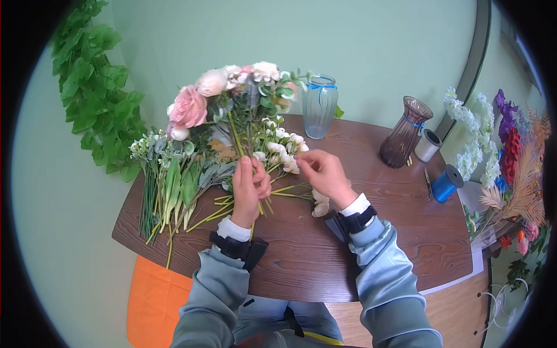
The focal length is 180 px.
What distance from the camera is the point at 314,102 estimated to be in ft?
1.415

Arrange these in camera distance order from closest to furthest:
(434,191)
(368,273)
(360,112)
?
(368,273) < (434,191) < (360,112)

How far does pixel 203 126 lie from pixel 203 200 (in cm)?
24.6

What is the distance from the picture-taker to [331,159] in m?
0.310

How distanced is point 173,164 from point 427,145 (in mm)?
820

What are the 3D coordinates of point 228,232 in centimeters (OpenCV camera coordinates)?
(-9.8, 9.4, 29.3)

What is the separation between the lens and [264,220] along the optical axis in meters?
0.404

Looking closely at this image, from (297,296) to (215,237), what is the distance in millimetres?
203

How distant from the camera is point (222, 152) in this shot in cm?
41.4

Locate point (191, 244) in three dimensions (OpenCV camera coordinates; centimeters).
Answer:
(-22.1, 15.6, 36.2)

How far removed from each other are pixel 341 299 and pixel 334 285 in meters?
0.044

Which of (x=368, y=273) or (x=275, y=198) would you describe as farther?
(x=275, y=198)

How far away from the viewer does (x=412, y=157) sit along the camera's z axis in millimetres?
528

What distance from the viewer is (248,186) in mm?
294

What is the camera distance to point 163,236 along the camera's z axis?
36.7cm

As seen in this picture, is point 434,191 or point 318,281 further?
point 434,191

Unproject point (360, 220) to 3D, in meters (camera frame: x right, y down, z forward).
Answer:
(0.134, 0.072, 0.287)

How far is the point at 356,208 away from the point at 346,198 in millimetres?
26

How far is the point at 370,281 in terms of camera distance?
0.266 meters

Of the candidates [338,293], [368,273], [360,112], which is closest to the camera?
[368,273]

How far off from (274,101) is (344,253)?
33.5cm

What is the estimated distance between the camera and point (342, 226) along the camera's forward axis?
0.327m
